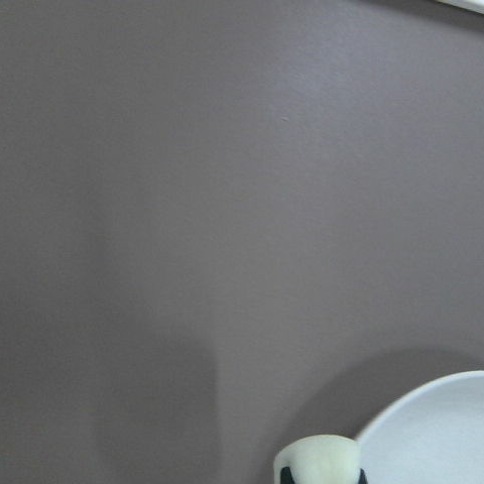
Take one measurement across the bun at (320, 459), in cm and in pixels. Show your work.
Real size: about 2.7 cm
Endpoints: (274, 459), (360, 459)
Apparent size = 360 - 274 = 86 px
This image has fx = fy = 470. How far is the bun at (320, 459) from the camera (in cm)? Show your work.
Depth = focal length * real size / apparent size = 470 * 2.7 / 86 = 14.8 cm
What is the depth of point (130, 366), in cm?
21.1
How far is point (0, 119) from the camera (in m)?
0.212
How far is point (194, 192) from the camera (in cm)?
23.6
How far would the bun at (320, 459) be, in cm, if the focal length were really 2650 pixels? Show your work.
Depth = focal length * real size / apparent size = 2650 * 2.7 / 86 = 83.2 cm
